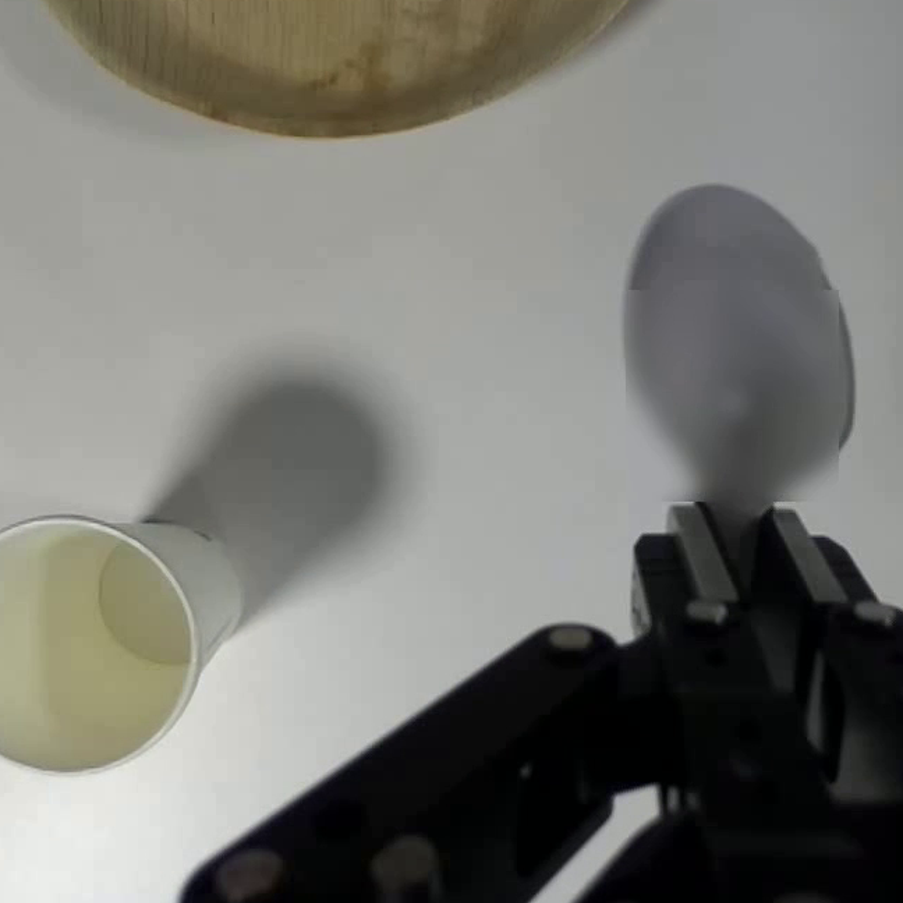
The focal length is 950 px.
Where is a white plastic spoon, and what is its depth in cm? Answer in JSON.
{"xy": [732, 340], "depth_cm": 16.7}
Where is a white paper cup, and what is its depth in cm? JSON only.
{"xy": [67, 648], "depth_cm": 33.5}
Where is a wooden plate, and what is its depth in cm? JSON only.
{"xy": [339, 46], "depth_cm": 36.2}
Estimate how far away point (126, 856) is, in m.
0.38
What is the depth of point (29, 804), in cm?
37.3
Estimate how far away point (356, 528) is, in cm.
37.4
